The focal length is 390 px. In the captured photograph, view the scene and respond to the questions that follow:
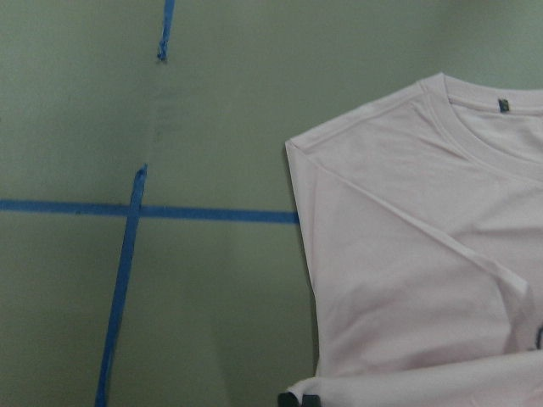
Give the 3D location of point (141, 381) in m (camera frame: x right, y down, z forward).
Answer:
(-0.092, 0.125, 0.279)

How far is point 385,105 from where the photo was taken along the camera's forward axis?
339 mm

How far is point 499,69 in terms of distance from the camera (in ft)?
1.14

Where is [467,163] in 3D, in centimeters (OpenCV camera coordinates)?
(15.8, -3.4, 31.8)

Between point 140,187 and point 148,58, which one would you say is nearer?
point 140,187

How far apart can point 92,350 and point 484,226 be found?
307 mm

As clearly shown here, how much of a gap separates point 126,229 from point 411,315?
0.743 feet

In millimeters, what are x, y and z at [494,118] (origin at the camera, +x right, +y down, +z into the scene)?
(187, -74, 331)

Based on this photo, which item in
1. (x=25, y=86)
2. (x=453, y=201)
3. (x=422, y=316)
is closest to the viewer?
(x=422, y=316)

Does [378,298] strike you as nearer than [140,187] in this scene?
Yes

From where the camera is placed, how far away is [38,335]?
0.962 feet

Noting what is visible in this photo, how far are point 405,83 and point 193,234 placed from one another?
22.6 centimetres

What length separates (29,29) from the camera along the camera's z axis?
15.36 inches

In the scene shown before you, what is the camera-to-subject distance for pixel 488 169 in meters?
0.32

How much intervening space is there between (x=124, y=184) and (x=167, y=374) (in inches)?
6.07

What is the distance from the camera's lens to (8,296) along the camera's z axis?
0.30m

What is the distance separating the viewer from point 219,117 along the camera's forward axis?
0.35 m

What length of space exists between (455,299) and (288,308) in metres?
0.12

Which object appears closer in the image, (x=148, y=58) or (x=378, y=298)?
(x=378, y=298)

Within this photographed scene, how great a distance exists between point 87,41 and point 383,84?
283 millimetres

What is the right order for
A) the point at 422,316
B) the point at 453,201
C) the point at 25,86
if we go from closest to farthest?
the point at 422,316 → the point at 453,201 → the point at 25,86

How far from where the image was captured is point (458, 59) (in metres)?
0.35

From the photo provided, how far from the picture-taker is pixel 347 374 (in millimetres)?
272
